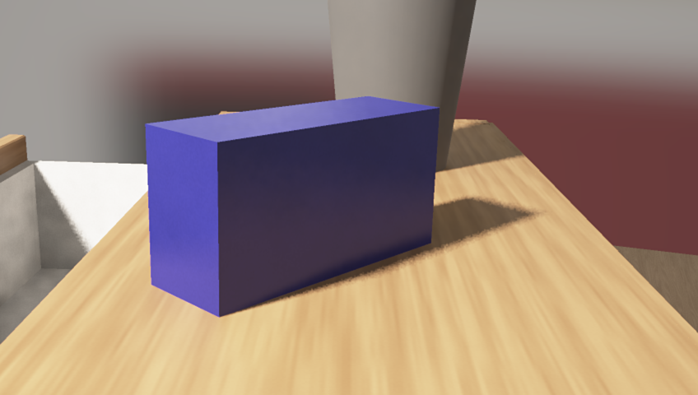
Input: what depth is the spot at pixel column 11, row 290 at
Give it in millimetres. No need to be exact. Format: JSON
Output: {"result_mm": 525}
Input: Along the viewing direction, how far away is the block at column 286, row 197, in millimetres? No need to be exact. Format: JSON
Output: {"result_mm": 244}
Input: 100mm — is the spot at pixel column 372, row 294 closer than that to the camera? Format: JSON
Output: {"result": false}
